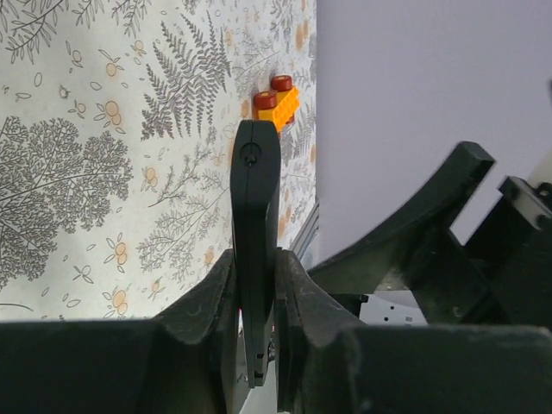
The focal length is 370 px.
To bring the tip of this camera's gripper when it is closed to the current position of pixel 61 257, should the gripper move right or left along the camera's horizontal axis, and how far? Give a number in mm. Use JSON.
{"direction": "left", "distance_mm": 120}

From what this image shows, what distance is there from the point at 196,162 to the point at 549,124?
633 mm

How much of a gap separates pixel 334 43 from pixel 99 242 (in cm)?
61.4

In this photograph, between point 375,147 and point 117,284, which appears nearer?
point 117,284

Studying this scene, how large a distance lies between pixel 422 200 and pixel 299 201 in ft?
1.65

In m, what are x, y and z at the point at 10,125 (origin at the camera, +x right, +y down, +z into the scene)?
(-0.129, -0.040, 0.176)

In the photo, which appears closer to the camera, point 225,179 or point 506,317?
point 506,317

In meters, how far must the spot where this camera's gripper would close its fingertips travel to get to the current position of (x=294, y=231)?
0.55

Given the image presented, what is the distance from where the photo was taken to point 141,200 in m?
0.28

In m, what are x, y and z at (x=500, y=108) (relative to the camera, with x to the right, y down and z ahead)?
(0.395, -0.174, 0.659)

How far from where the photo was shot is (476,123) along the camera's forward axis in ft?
2.24

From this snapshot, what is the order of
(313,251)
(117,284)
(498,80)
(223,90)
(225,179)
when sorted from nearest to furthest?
(117,284) → (223,90) → (225,179) → (498,80) → (313,251)

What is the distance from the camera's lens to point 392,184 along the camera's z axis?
0.79m

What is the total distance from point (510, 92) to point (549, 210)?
59.1cm

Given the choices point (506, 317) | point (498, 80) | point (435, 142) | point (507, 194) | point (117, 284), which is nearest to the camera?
point (506, 317)

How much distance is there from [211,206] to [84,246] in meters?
0.16

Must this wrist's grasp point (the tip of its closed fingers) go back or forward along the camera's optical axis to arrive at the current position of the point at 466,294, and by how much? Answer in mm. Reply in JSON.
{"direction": "forward", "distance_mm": 44}

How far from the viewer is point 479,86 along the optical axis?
657 mm

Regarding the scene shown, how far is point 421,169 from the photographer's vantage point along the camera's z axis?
0.75 meters

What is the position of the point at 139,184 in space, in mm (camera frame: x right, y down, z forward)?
(-101, -17, 270)

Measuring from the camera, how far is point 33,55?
0.599ft

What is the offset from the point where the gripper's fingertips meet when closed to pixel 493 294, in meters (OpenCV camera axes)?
(0.109, 0.021, 0.027)

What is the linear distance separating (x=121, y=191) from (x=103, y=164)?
2.4 cm

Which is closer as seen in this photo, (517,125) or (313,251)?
(517,125)

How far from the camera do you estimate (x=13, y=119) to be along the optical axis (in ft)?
0.58

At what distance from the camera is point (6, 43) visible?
0.559 ft

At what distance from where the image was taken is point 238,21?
0.39m
